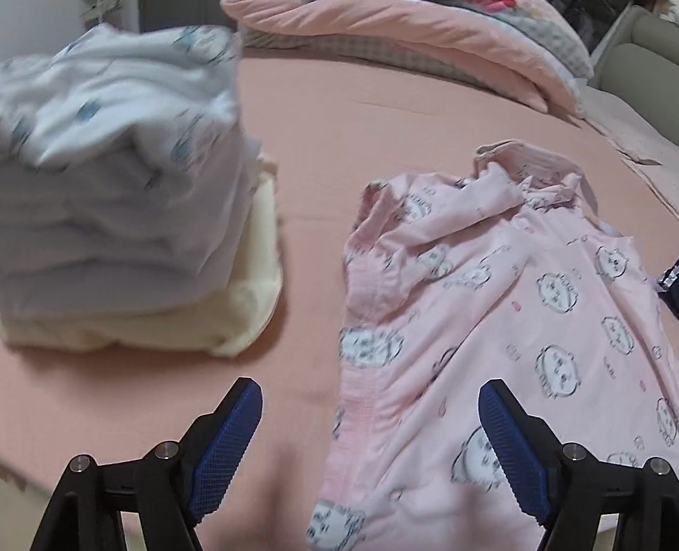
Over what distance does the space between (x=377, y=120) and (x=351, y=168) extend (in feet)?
0.514

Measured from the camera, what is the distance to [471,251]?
26.3 cm

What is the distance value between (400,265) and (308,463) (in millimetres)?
135

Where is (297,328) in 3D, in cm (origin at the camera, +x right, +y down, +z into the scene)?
(-2.8, 3.5, 22.2)

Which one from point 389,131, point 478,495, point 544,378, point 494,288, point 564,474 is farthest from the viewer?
point 389,131

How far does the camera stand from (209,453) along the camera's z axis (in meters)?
0.072

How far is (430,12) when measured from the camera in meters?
0.569

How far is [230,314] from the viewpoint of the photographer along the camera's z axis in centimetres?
19.0

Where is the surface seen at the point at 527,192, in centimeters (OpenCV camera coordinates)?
(20.8, -9.6, 32.9)

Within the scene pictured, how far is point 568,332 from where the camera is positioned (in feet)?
0.712

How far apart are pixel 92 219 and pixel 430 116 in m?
0.522

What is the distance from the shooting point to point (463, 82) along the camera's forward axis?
708mm

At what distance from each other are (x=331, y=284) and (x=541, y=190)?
277 mm

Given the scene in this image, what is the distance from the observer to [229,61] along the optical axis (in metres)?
0.158

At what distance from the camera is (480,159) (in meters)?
0.362

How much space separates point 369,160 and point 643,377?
36.9cm

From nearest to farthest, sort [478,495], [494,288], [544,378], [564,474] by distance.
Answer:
1. [564,474]
2. [478,495]
3. [544,378]
4. [494,288]

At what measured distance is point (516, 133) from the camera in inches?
20.30

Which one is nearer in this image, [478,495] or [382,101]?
[478,495]

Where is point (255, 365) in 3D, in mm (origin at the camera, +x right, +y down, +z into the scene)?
(-53, 55, 199)

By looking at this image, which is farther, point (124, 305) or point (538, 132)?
point (538, 132)

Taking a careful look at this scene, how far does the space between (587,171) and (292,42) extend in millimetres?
795

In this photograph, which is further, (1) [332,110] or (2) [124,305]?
(1) [332,110]
